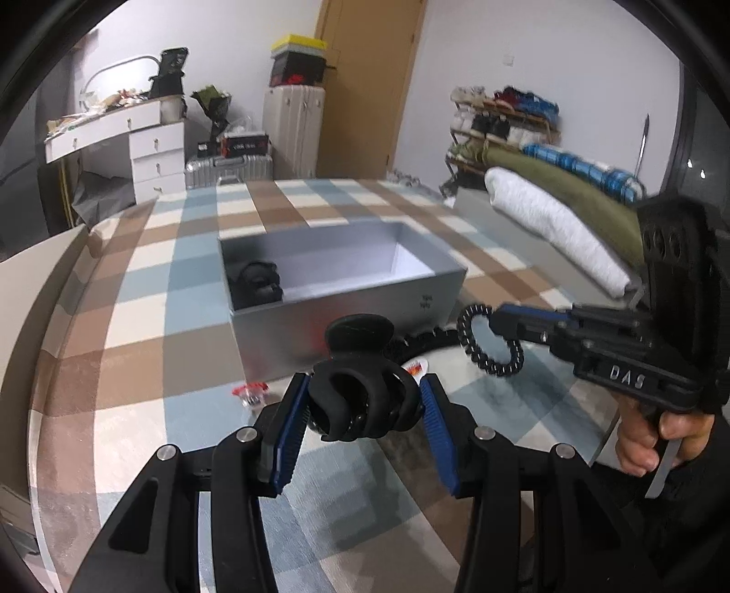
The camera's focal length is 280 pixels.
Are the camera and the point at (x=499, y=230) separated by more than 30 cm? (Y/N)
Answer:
Y.
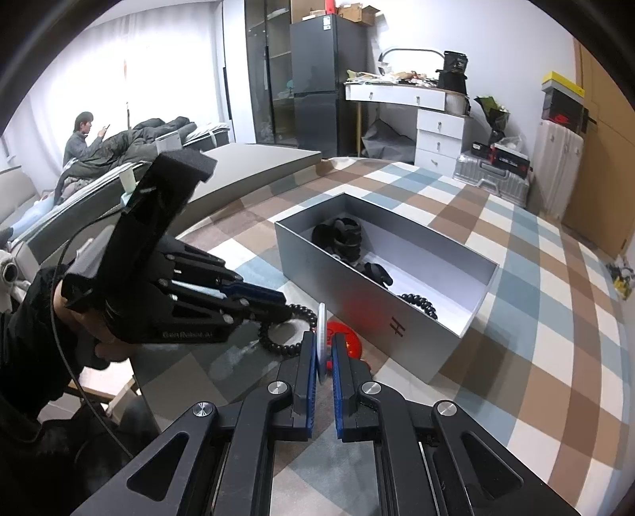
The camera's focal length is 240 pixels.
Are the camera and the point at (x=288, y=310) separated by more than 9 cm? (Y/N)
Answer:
Y.
